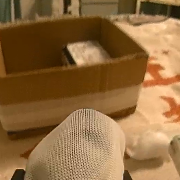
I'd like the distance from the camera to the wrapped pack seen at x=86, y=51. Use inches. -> The wrapped pack seen at x=86, y=51 sits about 15.4 inches away.
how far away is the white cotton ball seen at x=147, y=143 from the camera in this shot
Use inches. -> The white cotton ball seen at x=147, y=143 sits about 9.3 inches away.
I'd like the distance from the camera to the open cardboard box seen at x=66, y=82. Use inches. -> Around 10.2 inches.
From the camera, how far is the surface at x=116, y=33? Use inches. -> 14.9 inches or so.
